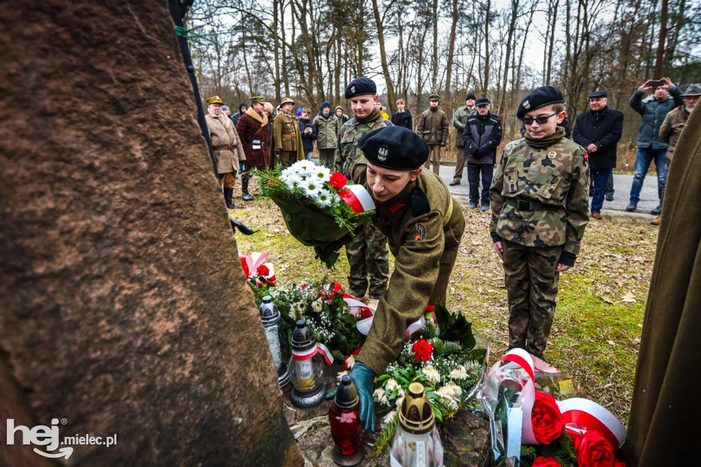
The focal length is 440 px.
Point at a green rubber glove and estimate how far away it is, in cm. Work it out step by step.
Location: (364, 393)
Endpoints: (359, 361), (370, 431)
Apparent size = √((370 - 359)² + (431 - 361)²) = 71 px
Actual size ≈ 20.3 cm
Distance from the camera = focal length × actual size / apparent size = 440 × 20.3 / 71 = 125.8 cm
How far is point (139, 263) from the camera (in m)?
0.869
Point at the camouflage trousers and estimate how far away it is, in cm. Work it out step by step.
Location: (531, 294)
Endpoints: (530, 351), (531, 247)
Apparent size = √((531 - 530)² + (351 - 247)²) = 104 px
Actual size ≈ 51.5 cm
Distance from the camera = focal length × actual size / apparent size = 440 × 51.5 / 104 = 217.9 cm
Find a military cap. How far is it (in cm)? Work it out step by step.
Location: (394, 148)
Endpoints: (357, 142), (428, 153)
Apparent size = √((428 - 357)² + (153 - 142)²) = 72 px
Actual size ≈ 24.5 cm
Distance from the camera = focal length × actual size / apparent size = 440 × 24.5 / 72 = 149.7 cm
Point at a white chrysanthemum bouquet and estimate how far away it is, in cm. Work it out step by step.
Location: (317, 205)
Endpoints: (257, 171), (354, 229)
Apparent size = √((354 - 257)² + (229 - 171)²) = 113 px
Actual size ≈ 39.7 cm
Distance from the camera = focal length × actual size / apparent size = 440 × 39.7 / 113 = 154.6 cm
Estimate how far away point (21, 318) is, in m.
0.736
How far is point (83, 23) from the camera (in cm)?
79.3
